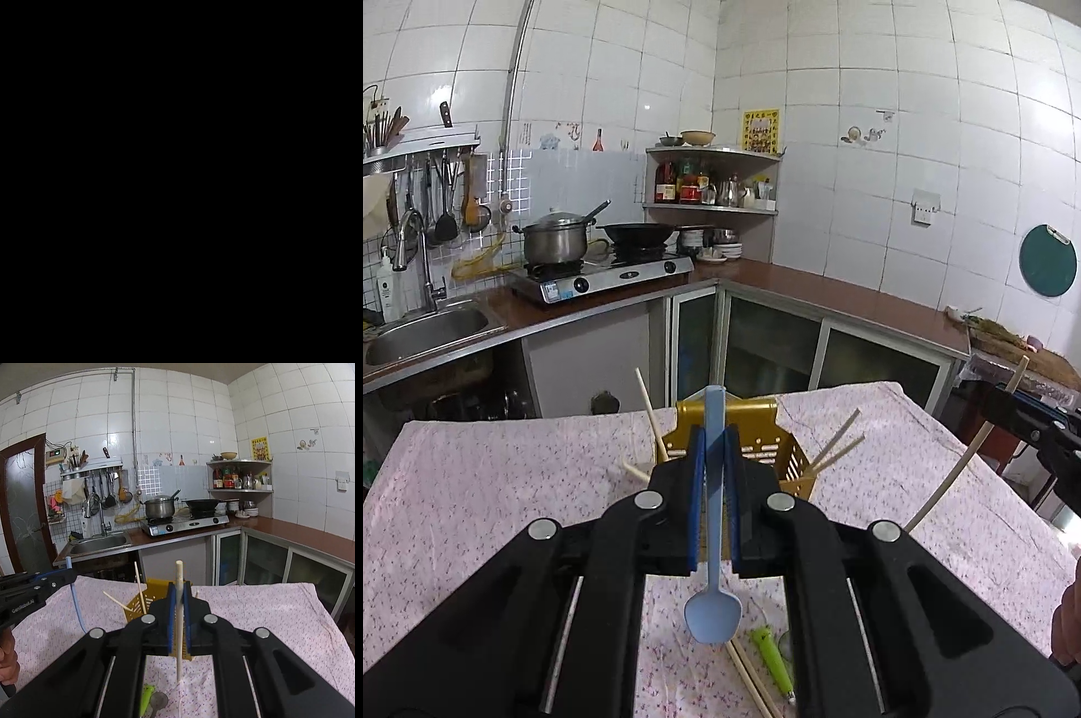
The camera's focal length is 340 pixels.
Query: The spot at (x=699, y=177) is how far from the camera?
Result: 5.5 ft
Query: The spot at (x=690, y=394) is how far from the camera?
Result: 5.6 ft
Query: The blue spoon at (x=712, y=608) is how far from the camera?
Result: 0.5 ft
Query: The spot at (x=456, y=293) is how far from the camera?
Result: 3.5 ft
